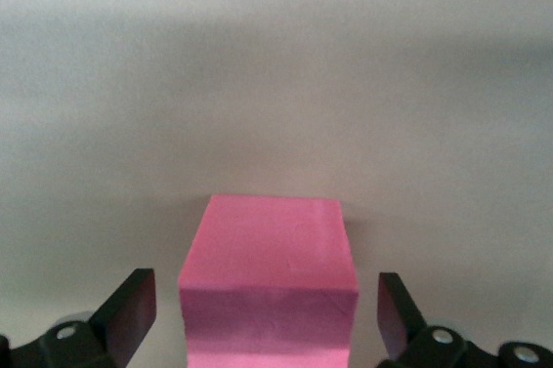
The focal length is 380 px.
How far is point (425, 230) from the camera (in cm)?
18.2
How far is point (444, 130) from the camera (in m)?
0.164
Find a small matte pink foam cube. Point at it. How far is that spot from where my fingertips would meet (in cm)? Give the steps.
Where the fingertips would meet: at (267, 291), depth ≈ 16.4 cm
Small matte pink foam cube: at (267, 280), depth ≈ 12.5 cm
Ahead = object depth - fingertip depth = 12.5 - 16.4 = -3.9 cm
Right of the fingertips ≈ 0.2 cm
Down from the fingertips ≈ -1.9 cm
Total distance = √(ahead² + right² + down²) = √((-3.9)² + 0.2² + (-1.9)²) = 4.3 cm
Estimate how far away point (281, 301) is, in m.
0.124
